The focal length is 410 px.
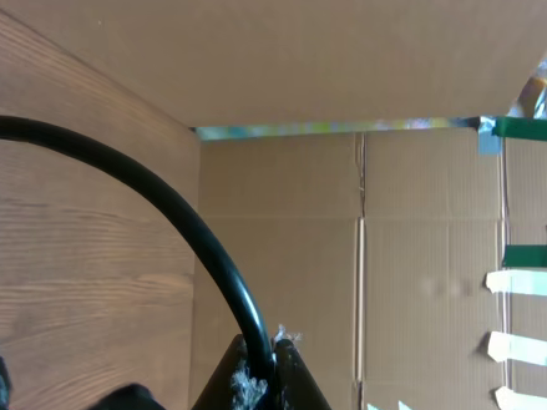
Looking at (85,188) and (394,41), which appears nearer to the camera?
(394,41)

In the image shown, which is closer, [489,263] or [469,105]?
[469,105]

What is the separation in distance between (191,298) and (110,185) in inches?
16.73

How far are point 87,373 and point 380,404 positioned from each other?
62.8 cm

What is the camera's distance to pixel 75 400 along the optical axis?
26.35 inches

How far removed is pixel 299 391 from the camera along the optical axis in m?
0.065

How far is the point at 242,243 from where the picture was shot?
3.462 ft

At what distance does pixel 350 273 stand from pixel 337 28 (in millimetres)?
577

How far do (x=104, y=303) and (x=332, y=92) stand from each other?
59.0 cm

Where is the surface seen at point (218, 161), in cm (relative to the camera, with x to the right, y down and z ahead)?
(-14.9, -11.8, 110.7)

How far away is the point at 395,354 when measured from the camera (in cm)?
91.4

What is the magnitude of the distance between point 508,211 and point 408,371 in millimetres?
420

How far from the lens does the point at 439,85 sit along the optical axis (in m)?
0.740

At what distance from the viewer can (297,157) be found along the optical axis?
1041 millimetres

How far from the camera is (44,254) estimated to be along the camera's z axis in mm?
616

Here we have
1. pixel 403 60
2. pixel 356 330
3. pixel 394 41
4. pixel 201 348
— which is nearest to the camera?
pixel 394 41

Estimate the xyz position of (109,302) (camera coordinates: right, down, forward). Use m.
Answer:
(-0.310, 0.184, 0.754)

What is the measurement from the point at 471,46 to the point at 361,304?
1.929 feet

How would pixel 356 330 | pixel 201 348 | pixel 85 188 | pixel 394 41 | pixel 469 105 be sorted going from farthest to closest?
1. pixel 201 348
2. pixel 356 330
3. pixel 469 105
4. pixel 85 188
5. pixel 394 41

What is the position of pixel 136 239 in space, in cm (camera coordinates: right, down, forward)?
(-28.7, 7.3, 84.2)

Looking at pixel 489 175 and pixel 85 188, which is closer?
pixel 85 188

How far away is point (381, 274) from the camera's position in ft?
3.094

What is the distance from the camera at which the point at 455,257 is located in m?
0.903
